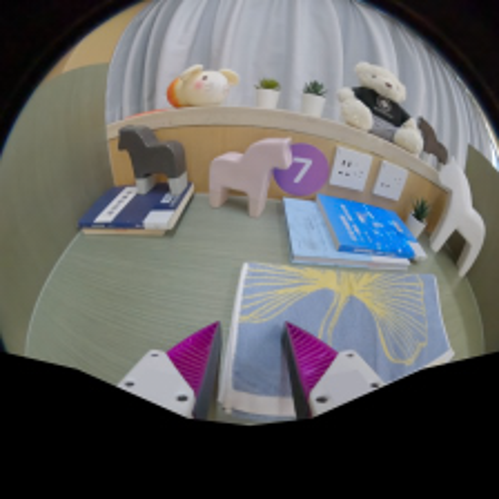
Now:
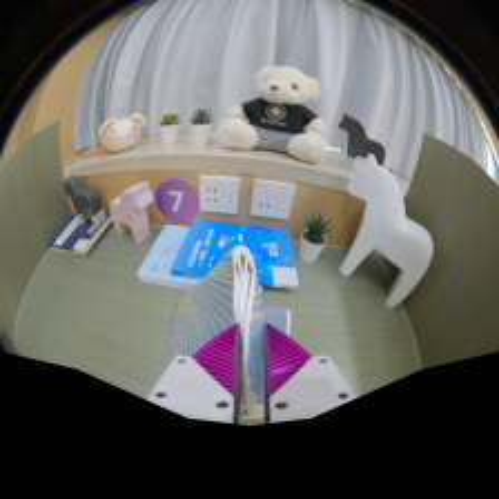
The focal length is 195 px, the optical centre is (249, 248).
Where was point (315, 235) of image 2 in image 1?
[420, 216]
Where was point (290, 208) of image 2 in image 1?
[401, 191]
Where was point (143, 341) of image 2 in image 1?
[346, 340]
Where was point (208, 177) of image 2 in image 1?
[345, 148]
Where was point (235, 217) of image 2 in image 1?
[358, 194]
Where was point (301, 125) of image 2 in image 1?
[401, 121]
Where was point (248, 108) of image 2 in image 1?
[358, 94]
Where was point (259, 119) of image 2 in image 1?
[372, 106]
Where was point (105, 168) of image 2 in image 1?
[196, 118]
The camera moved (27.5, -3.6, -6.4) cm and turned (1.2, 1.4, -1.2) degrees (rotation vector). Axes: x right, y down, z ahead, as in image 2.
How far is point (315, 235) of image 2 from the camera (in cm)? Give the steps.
Same point in image 1: (420, 216)
Lens distortion: too large to triangulate
Estimated depth: about 41.3 cm
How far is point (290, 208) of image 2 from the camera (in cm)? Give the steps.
Same point in image 1: (401, 191)
Lens distortion: too large to triangulate
Estimated depth: about 43.1 cm
